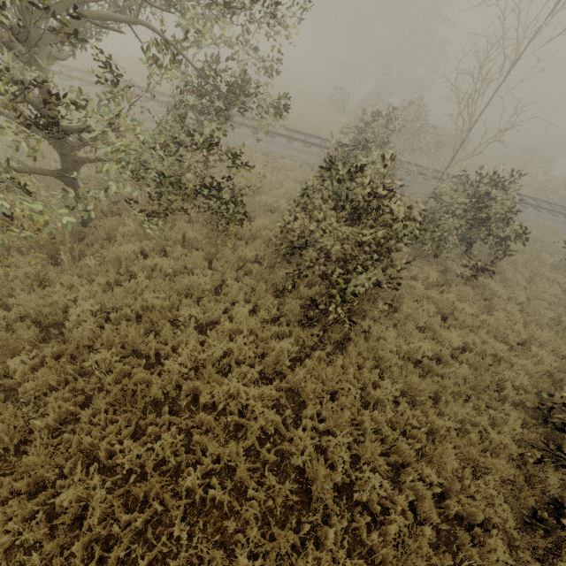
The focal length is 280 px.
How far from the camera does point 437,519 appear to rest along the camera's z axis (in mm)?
4555

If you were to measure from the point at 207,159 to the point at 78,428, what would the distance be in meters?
5.17

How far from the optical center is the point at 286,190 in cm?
1154

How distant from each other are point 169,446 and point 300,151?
14769 mm

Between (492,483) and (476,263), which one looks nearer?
(492,483)

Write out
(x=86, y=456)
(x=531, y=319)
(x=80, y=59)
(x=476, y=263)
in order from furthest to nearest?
(x=80, y=59), (x=476, y=263), (x=531, y=319), (x=86, y=456)

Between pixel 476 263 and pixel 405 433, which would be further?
pixel 476 263

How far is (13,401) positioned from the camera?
4.61 m

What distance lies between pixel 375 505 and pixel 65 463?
4.71 m

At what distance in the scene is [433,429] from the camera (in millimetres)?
5543

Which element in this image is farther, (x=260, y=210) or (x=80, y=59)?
(x=80, y=59)

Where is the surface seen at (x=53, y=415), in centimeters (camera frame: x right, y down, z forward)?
(-358, 206, 441)

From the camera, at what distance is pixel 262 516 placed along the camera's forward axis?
169 inches

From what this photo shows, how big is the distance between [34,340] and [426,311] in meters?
9.41

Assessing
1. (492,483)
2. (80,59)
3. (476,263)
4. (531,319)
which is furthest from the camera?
(80,59)

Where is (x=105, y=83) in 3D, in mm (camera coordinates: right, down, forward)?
(-2731, -3072, 4359)

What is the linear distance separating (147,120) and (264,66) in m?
9.36

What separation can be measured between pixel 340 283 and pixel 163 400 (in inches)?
153

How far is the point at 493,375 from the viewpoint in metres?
6.92

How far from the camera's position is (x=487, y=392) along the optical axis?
6410mm

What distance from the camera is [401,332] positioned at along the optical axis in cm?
751

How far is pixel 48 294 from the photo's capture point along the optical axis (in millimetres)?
5828

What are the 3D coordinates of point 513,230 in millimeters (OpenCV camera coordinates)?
(7377, -1685, 9062)
